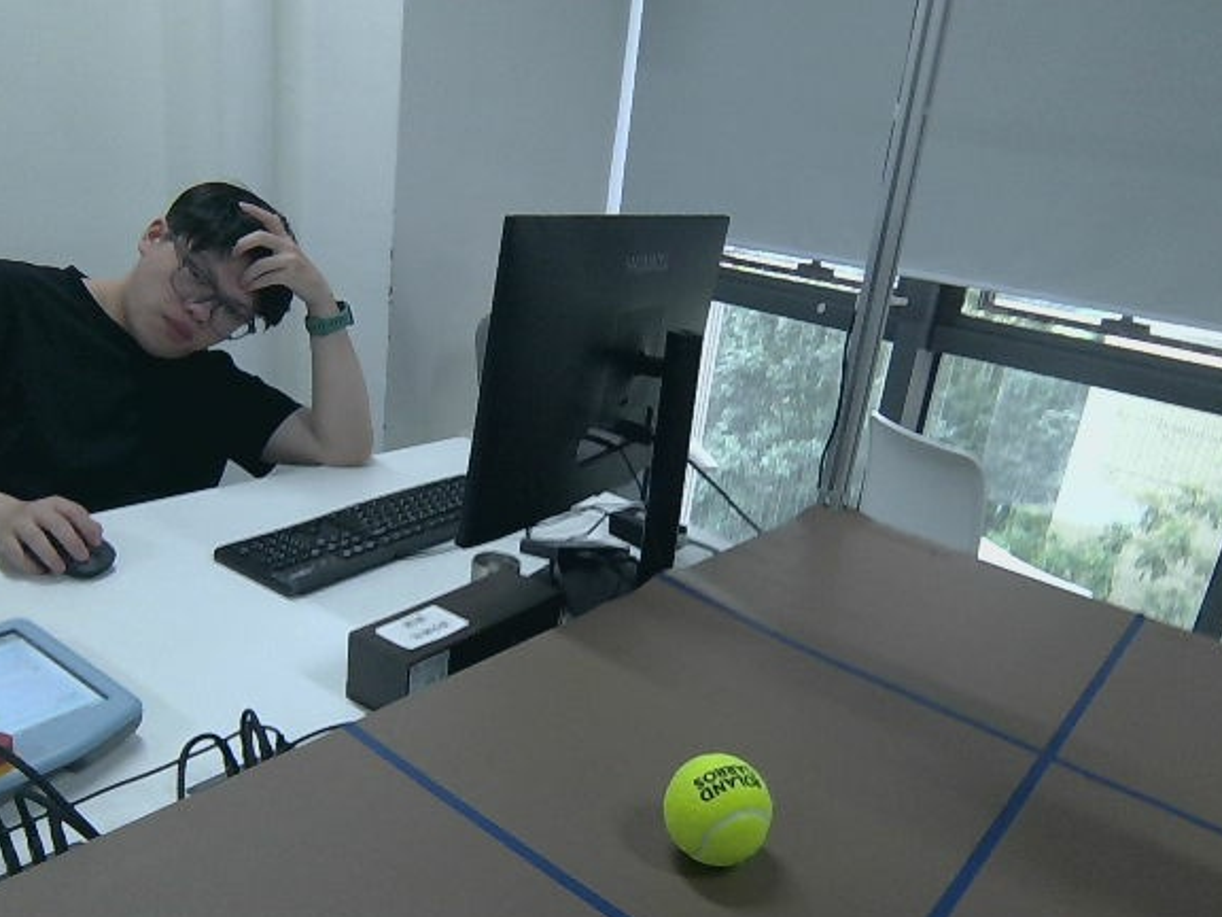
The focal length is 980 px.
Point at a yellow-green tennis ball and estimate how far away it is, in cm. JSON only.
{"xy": [716, 807], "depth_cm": 62.7}
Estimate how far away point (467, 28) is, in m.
2.218
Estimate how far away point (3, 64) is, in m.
1.986
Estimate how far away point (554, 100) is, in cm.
253.6
